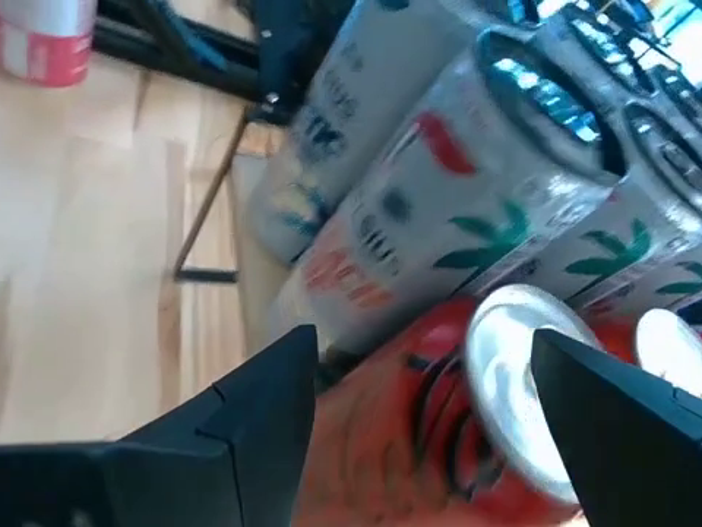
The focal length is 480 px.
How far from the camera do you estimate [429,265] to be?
135 mm

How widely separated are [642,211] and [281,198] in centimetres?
14.7

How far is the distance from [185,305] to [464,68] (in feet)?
1.001

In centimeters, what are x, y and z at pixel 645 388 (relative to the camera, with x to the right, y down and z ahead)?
(4.6, 2.0, 7.0)

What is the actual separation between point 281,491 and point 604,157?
109 mm

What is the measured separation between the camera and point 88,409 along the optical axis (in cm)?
30.6

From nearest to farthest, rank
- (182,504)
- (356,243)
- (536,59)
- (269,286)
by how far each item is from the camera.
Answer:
(182,504) < (536,59) < (356,243) < (269,286)

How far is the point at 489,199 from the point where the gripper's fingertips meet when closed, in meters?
0.037

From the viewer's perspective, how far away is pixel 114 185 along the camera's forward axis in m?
0.393

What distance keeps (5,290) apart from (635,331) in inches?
14.04

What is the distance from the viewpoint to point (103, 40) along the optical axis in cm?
44.5

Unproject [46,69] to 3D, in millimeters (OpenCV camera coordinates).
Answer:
(-237, -151, 389)

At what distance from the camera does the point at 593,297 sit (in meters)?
0.178

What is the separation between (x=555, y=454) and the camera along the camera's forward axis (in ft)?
0.336

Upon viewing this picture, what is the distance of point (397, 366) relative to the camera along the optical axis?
128mm

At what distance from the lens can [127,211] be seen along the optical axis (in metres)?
0.387

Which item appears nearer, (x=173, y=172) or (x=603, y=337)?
(x=603, y=337)

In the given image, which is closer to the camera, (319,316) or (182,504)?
(182,504)

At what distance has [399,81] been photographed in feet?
0.511

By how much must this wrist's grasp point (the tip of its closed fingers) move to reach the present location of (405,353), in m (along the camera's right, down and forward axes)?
(-0.005, 0.006, 0.020)

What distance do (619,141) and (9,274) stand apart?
14.13 inches

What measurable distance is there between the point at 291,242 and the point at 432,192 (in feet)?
0.385

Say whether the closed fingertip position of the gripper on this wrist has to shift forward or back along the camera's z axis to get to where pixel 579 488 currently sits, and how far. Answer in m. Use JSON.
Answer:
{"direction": "back", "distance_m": 0.025}

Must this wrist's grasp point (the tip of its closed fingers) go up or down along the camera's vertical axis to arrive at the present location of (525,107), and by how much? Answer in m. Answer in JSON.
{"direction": "up", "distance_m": 0.056}

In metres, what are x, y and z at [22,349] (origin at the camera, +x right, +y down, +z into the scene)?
(-0.200, 0.052, 0.307)

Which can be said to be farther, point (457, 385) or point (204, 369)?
point (204, 369)

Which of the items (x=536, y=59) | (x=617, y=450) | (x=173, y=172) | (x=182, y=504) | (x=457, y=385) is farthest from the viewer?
(x=173, y=172)
